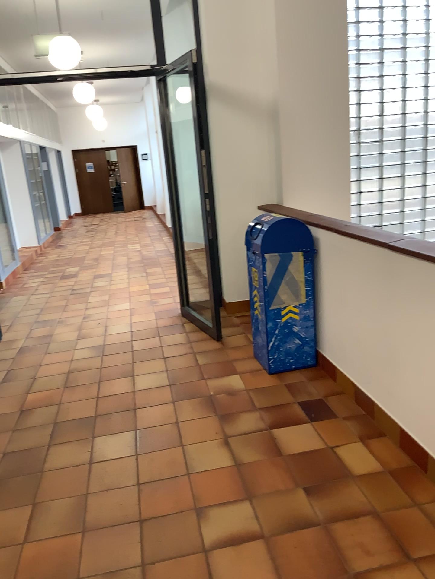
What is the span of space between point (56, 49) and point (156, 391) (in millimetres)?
3164

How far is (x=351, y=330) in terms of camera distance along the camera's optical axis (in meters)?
2.99

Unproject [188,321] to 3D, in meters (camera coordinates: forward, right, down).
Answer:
(4.56, -0.27, 0.36)

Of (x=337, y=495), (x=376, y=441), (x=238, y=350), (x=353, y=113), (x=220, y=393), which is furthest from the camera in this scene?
(x=353, y=113)

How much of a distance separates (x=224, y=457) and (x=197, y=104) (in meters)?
2.56

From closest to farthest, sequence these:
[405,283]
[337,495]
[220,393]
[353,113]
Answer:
[337,495]
[405,283]
[220,393]
[353,113]

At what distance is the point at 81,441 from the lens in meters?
2.75

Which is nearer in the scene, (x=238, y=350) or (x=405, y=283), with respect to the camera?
(x=405, y=283)

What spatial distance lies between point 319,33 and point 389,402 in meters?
3.17

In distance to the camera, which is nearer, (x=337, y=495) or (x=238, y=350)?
(x=337, y=495)

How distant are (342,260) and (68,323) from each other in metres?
2.97

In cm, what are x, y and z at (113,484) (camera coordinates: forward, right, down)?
(235, -50, 98)

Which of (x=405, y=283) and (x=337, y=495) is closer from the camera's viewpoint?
(x=337, y=495)

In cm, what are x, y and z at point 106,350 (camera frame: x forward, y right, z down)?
(406, -93, 57)

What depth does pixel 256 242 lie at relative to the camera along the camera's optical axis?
3283 millimetres

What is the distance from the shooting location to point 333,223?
3057mm

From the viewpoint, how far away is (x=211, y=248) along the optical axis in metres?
4.01

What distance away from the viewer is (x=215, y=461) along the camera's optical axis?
247cm

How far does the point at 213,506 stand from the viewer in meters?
2.15

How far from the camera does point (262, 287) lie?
3.35m

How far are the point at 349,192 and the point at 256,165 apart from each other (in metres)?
0.90

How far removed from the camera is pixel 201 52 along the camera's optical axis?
4070mm

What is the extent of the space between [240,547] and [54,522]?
0.84 metres
